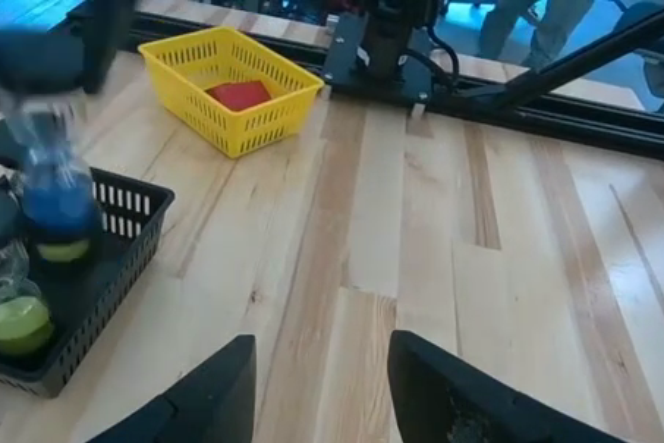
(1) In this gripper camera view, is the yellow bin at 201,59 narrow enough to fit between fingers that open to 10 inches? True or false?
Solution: True
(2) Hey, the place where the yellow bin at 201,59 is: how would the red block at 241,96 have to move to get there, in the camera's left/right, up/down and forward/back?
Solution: 2 inches to the left, 2 inches up, 2 inches forward
